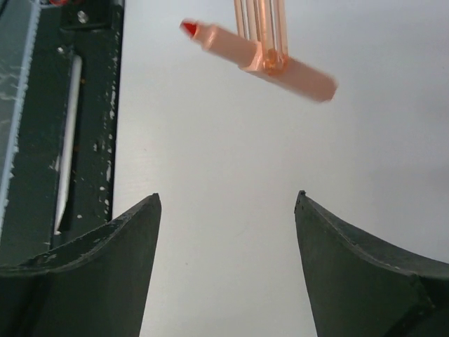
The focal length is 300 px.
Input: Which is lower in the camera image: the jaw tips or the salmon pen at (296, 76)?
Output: The jaw tips.
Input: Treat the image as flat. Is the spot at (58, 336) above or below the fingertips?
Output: Below.
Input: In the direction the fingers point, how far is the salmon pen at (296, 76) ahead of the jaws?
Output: 2.8 centimeters.
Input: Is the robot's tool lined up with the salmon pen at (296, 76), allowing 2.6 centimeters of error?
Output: No.
